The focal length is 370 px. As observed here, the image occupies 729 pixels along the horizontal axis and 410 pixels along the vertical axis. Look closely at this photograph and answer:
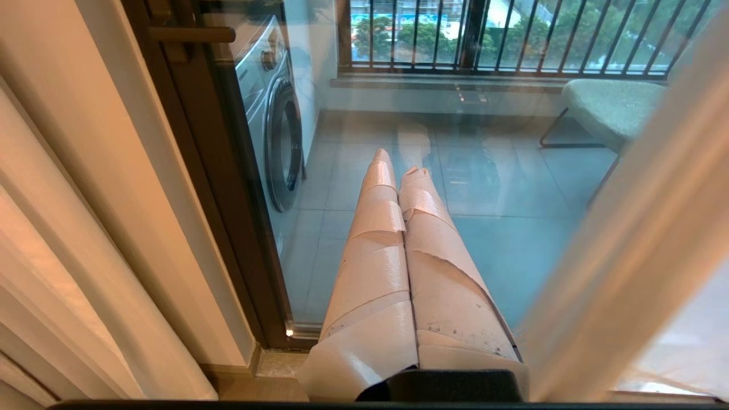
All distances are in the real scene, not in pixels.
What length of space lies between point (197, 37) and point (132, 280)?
48.4cm

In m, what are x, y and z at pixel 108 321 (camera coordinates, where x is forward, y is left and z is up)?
(0.709, 0.499, -0.210)

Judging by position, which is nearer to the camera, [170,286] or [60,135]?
[60,135]

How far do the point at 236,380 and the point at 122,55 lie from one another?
3.152ft

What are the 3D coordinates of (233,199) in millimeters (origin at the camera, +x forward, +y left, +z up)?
(790, 284, 28)

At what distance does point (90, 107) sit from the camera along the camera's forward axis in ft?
1.815

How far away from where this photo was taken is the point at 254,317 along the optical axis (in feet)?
3.567

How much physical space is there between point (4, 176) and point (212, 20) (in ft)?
1.223

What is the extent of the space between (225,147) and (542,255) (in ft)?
2.503

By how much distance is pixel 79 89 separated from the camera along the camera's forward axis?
0.535m

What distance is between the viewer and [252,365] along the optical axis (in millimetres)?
1141

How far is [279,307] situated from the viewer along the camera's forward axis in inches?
42.67

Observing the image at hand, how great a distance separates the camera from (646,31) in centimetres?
54.7

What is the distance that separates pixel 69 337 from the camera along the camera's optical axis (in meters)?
0.747

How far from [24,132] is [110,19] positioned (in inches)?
7.78

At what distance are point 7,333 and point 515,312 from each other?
119.8cm

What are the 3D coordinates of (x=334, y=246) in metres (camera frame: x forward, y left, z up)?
(0.954, 0.081, -0.088)

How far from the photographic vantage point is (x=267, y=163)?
786 millimetres

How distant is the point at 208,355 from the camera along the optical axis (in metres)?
1.067

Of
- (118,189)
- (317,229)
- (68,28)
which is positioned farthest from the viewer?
(317,229)

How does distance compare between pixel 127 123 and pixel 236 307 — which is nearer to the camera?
pixel 127 123

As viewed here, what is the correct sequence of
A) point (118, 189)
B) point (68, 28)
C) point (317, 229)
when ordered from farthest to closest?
point (317, 229) > point (118, 189) > point (68, 28)
